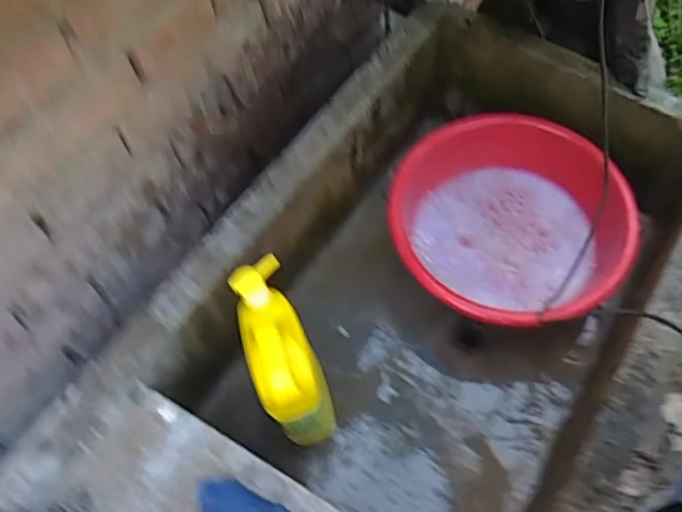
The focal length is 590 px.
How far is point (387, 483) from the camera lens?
0.754 m

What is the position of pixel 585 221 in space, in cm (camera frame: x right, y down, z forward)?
(38.9, -5.5, 90.6)

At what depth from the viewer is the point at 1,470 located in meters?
0.593

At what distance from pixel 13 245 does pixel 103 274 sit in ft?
0.416

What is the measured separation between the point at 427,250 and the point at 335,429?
0.952 feet

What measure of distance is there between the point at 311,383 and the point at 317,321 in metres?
0.244

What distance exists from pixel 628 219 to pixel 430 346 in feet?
1.096

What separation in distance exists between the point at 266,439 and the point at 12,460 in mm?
297

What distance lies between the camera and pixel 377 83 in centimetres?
82.8

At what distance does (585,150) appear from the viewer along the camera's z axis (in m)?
0.895

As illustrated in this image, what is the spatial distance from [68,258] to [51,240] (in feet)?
0.118

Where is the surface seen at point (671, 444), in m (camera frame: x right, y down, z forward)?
(0.700, 0.399, 1.180)

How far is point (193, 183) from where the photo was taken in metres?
0.797

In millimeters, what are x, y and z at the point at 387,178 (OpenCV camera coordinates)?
(80, -131, 999)

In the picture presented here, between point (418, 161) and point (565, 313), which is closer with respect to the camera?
point (565, 313)

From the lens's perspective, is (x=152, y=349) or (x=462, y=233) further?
(x=462, y=233)

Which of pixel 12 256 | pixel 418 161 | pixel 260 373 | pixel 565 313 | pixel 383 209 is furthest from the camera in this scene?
pixel 383 209

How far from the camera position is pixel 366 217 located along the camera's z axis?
952mm

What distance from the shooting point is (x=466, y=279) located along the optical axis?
853mm

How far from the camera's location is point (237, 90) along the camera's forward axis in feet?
2.570

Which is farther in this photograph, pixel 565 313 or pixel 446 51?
pixel 446 51

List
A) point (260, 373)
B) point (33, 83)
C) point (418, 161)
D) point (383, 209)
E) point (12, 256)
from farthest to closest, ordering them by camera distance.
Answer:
point (383, 209) → point (418, 161) → point (260, 373) → point (12, 256) → point (33, 83)

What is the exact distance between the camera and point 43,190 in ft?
1.970
